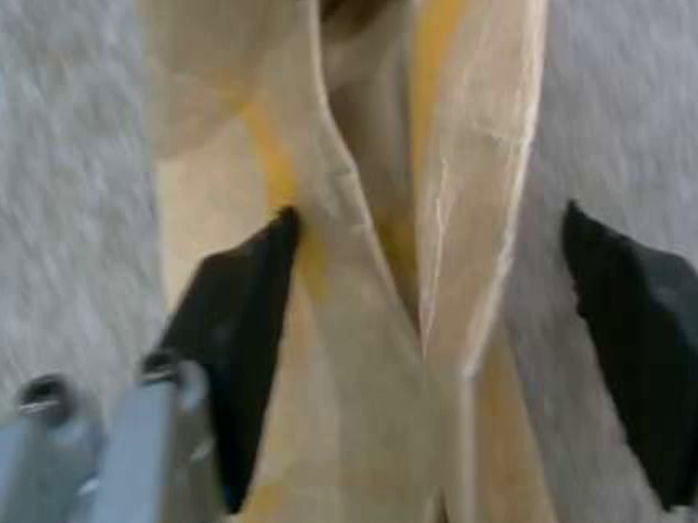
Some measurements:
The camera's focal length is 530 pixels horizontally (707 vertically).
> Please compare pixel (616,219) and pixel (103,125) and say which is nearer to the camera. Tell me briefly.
pixel (616,219)
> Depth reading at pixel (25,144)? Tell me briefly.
Estimated at 16.4 cm.
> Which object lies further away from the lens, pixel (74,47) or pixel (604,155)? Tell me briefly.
My answer is pixel (74,47).
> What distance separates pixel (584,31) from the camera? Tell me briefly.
About 12.8 cm.
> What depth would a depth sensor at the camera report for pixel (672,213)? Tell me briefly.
The camera is 11.8 cm from pixel (672,213).
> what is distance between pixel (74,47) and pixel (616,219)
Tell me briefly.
15.7 cm or so.
